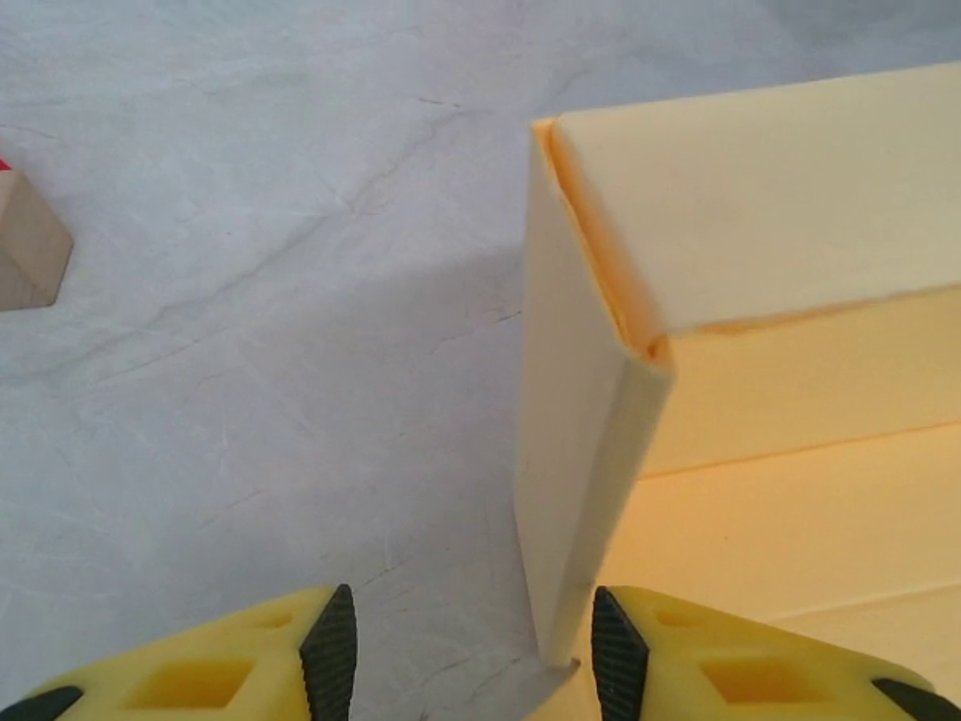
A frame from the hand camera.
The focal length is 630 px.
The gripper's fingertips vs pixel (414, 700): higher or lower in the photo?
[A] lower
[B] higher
[B] higher
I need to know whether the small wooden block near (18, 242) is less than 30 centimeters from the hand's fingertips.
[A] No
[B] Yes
[B] Yes
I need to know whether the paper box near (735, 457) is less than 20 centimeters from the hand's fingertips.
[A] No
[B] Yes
[B] Yes
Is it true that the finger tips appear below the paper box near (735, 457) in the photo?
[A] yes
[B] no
[A] yes
